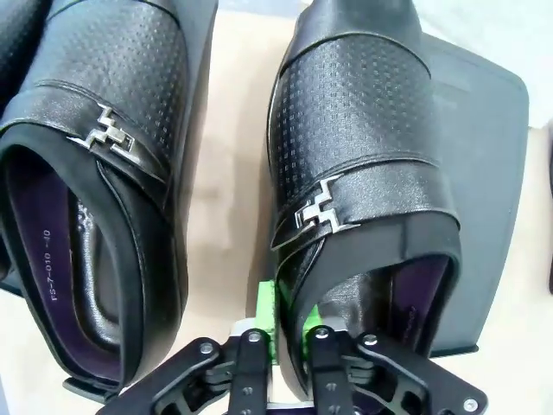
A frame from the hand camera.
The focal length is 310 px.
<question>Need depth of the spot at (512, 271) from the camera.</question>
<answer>Its depth is about 12.3 in.</answer>
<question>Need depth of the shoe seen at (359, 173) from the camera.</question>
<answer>Its depth is about 4.9 in.</answer>
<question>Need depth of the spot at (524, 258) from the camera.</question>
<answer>Its depth is about 12.5 in.</answer>
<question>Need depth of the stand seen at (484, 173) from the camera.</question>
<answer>Its depth is about 8.0 in.</answer>
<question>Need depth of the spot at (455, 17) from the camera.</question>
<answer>Its depth is about 12.3 in.</answer>
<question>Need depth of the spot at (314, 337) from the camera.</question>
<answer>Its depth is about 4.1 in.</answer>
